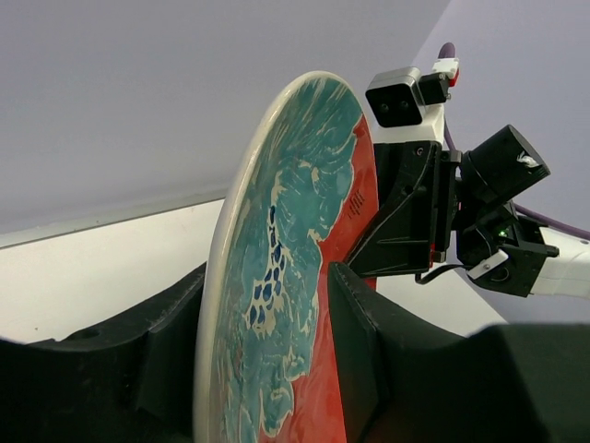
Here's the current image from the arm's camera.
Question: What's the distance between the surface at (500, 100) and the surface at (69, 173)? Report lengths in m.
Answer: 0.80 metres

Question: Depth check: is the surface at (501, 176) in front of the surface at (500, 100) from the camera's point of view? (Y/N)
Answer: Y

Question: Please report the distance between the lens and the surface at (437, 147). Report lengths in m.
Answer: 0.27 metres

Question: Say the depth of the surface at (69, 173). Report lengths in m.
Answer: 0.48 metres

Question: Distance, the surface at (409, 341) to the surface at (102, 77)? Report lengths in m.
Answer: 0.46 metres

